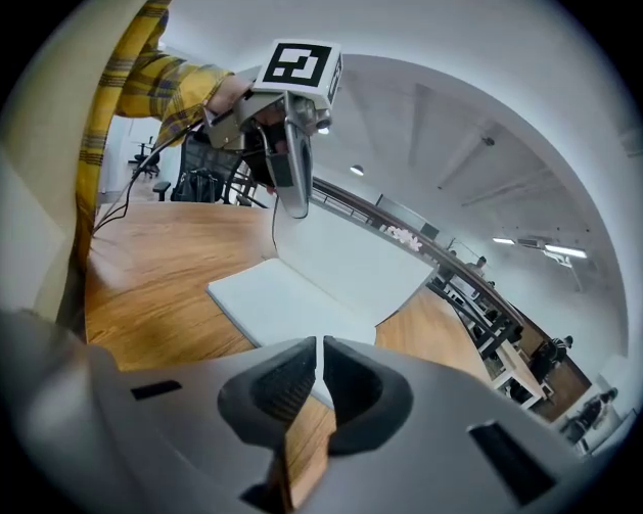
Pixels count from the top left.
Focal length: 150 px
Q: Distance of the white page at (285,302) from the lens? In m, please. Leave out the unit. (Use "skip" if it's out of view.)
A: 0.20
